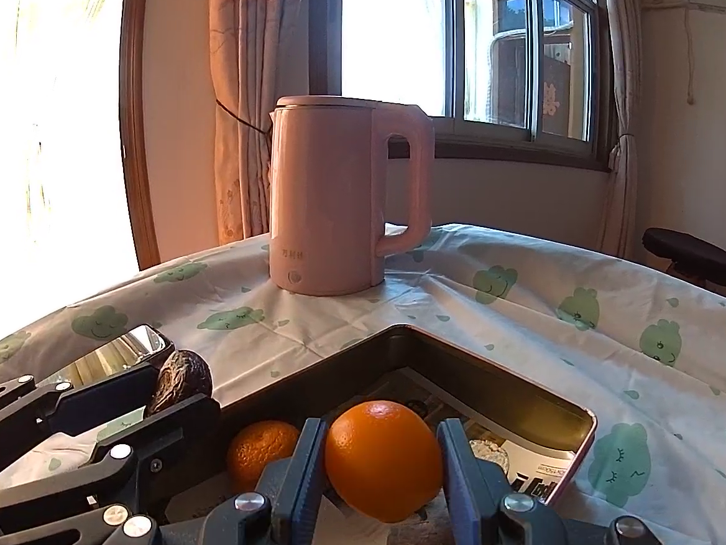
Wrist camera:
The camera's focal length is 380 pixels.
Input: Camera distance of the orange at pixel (380, 452) in mm?
Output: approx. 103 mm
Input: how wide would u say the orange at pixel (380, 452) is
In mm, please.
Output: approx. 33 mm
